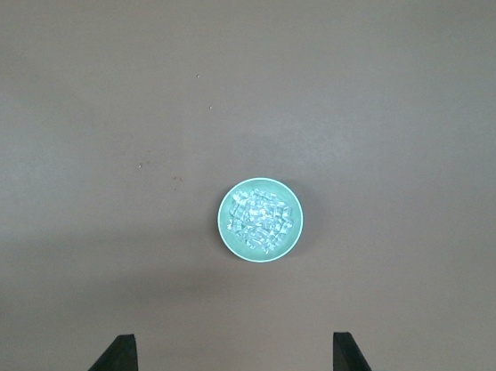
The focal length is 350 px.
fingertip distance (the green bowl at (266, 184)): 40.9 centimeters
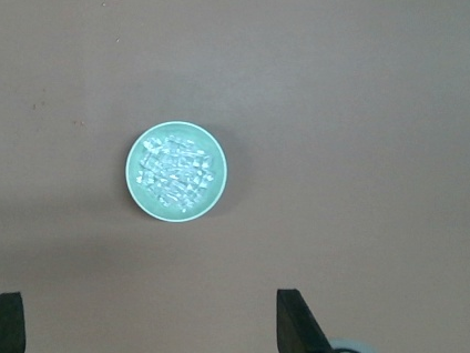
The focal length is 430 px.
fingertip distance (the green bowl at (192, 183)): 43.7 centimeters
